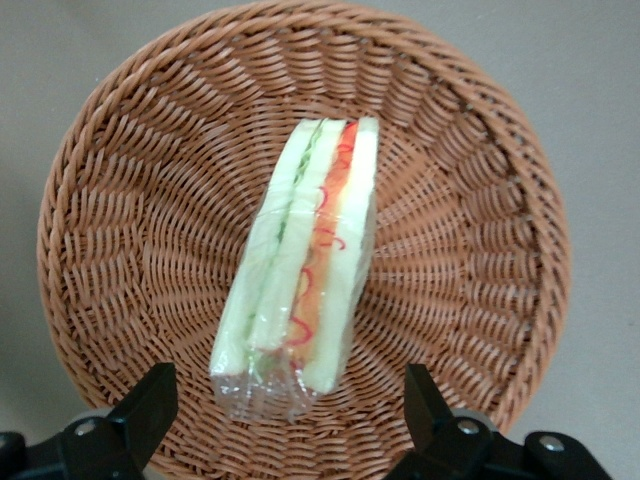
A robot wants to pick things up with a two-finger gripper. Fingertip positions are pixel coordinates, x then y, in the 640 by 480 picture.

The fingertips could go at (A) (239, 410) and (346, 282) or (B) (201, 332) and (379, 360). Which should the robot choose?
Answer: B

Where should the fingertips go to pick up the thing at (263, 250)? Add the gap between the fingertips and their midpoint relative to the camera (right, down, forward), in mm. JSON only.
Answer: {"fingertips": [[211, 302], [375, 321]], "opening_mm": 71, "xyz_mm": [-13, 28, 165]}

